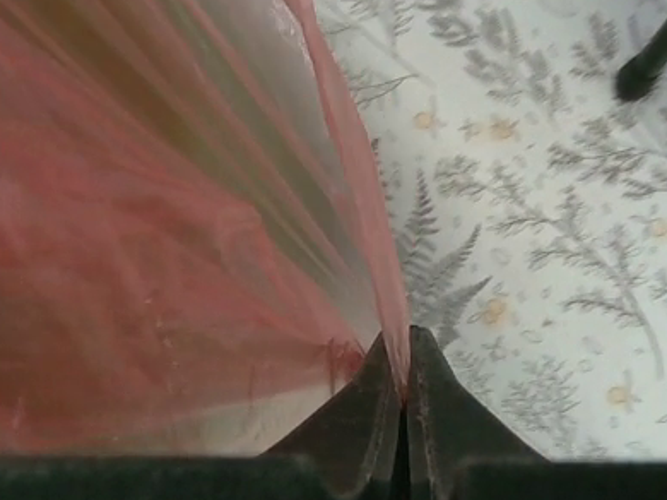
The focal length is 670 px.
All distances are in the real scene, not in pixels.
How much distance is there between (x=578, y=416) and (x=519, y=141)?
14.9 centimetres

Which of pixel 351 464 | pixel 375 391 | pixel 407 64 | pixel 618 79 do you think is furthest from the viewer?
pixel 407 64

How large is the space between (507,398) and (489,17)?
202 millimetres

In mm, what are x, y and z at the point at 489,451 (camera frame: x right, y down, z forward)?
(19, 24, 80)

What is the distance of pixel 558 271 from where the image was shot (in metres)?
0.343

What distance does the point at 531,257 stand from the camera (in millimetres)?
346

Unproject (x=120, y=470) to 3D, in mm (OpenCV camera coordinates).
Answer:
(-11, 11, 35)

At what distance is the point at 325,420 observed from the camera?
0.093m

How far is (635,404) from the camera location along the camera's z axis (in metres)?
0.335

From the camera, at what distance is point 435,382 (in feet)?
0.354

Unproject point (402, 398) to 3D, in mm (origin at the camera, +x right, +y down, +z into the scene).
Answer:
(11, 23, 103)

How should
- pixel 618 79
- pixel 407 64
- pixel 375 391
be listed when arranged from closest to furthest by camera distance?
pixel 375 391, pixel 618 79, pixel 407 64

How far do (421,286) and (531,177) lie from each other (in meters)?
0.082

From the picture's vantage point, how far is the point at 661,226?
0.331 metres

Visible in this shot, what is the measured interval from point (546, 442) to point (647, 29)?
22.2cm

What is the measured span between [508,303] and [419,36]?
0.150 meters

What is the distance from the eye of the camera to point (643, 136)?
332mm

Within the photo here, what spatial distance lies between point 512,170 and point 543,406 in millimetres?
126

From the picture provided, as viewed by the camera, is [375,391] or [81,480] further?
[375,391]

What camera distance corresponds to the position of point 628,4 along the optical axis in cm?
33.3

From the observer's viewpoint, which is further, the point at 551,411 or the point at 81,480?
the point at 551,411

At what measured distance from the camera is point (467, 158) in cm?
35.2
